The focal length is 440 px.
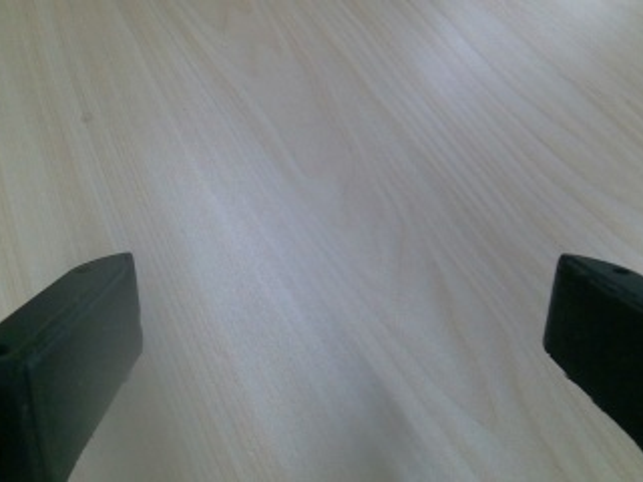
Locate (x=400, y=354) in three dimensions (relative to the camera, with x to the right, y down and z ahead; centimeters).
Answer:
(3.0, 4.4, 16.9)

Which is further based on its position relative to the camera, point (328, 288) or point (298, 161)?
point (298, 161)

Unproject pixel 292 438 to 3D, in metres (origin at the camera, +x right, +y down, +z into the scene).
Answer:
(-0.010, 0.068, 0.150)

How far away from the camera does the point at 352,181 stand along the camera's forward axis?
0.206m

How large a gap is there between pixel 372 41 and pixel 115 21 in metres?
0.148

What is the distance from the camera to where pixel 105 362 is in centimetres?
7.8

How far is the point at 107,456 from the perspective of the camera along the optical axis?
142 mm

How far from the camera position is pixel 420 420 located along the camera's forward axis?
0.518 feet

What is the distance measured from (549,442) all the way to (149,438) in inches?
5.54

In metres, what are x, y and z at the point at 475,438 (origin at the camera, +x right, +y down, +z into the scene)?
(0.054, 0.070, 0.157)

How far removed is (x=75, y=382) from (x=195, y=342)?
0.096 meters

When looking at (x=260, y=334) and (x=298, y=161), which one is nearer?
(x=260, y=334)

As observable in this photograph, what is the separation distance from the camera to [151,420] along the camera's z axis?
0.148 meters

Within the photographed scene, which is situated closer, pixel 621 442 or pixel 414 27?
pixel 621 442

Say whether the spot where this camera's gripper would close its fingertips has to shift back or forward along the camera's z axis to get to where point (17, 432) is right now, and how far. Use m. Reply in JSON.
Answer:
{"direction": "back", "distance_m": 0.055}

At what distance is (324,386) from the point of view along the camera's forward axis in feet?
0.525

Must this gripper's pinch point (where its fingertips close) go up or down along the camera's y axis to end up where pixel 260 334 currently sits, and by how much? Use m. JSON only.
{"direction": "down", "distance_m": 0.029}

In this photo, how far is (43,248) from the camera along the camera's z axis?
17.4 centimetres

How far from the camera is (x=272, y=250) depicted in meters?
0.184

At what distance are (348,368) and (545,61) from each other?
220mm

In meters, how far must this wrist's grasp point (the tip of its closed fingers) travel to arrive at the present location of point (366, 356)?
0.067

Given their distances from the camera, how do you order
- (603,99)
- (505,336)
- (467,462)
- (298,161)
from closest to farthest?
(467,462)
(505,336)
(298,161)
(603,99)

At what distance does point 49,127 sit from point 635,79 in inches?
12.74

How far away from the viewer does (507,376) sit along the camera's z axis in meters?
0.169

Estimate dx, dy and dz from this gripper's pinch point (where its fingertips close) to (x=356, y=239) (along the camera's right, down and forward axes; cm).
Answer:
(1.1, -0.7, 7.8)

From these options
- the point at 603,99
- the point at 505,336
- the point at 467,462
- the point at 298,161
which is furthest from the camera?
the point at 603,99

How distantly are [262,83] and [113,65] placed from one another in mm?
80
